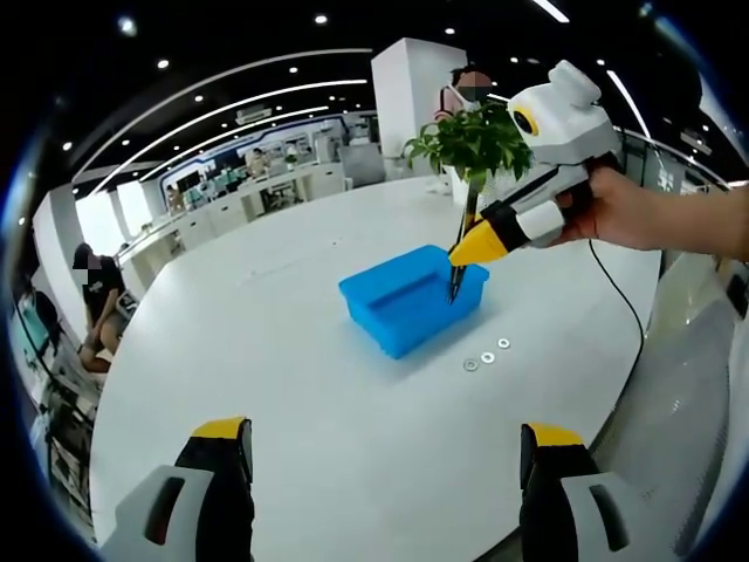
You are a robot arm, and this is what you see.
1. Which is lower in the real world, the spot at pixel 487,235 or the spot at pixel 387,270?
The spot at pixel 387,270
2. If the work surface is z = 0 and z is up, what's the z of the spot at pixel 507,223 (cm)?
16.6 cm
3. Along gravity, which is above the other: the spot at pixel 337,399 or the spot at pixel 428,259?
The spot at pixel 428,259
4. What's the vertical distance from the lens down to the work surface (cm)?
22.8 cm
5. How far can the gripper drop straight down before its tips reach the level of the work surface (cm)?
11.0 cm
